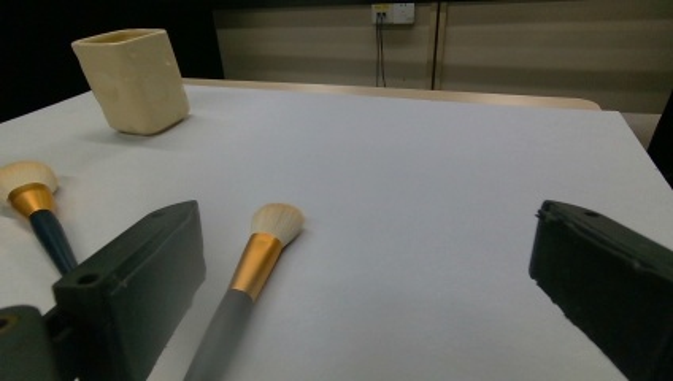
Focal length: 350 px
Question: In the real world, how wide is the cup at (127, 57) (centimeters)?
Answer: 10.0 cm, roughly.

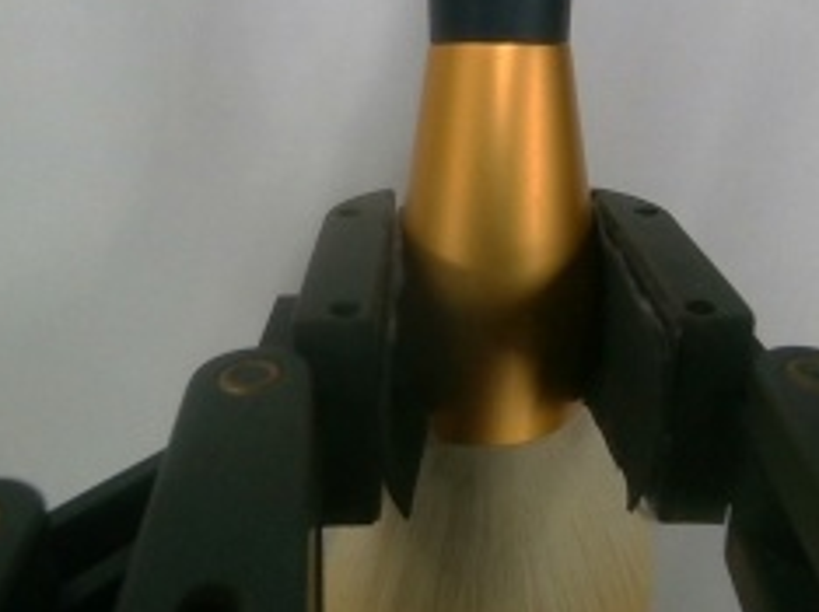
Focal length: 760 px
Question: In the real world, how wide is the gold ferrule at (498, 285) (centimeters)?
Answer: 2.0 cm, roughly.

